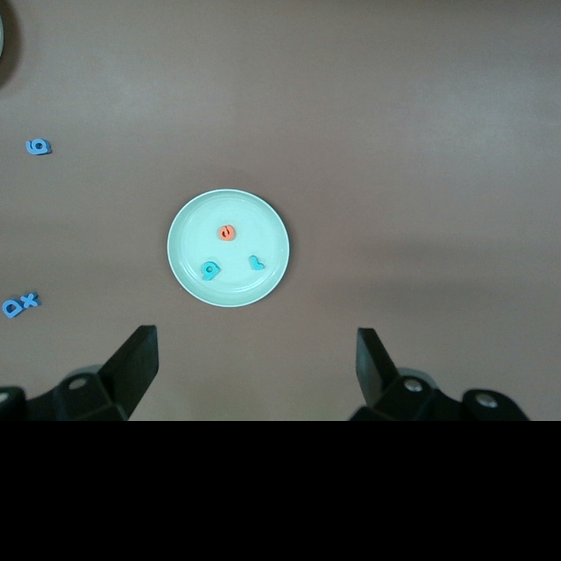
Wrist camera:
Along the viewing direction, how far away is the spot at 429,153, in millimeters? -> 551 mm
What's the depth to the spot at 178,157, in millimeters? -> 553 mm
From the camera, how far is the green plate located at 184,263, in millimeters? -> 570 mm
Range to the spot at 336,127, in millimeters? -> 545 mm
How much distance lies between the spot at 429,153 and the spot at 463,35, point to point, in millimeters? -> 185 mm
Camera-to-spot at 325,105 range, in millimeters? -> 539 mm
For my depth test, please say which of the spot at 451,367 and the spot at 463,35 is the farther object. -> the spot at 451,367
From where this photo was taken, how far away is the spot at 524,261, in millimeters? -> 580 mm
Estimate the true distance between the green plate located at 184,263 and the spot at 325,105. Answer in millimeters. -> 347 mm
